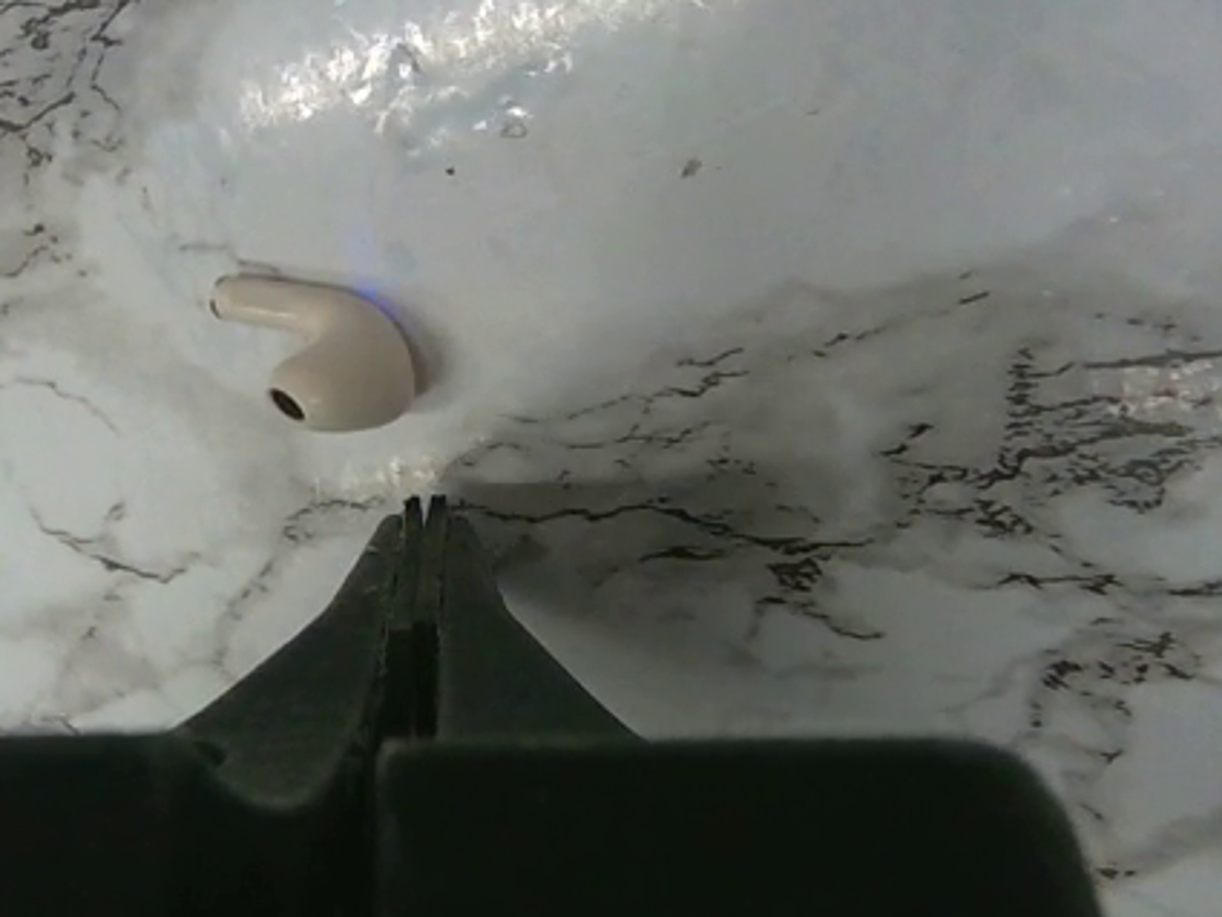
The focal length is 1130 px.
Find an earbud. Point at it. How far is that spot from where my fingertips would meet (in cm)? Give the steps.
Where the fingertips would meet: pixel (430, 546), depth ≈ 14.9 cm
Earbud: pixel (349, 378), depth ≈ 14.0 cm
Forward = object depth - fingertip depth = 14.0 - 14.9 = -0.9 cm
Right of the fingertips ≈ -1.0 cm
Down from the fingertips ≈ -2.2 cm
Total distance = sqrt(forward^2 + right^2 + down^2) = sqrt((-0.9)^2 + (-1.0)^2 + (-2.2)^2) = 2.6 cm
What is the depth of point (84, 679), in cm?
19.3
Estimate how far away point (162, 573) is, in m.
0.177
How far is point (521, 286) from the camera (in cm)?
13.7
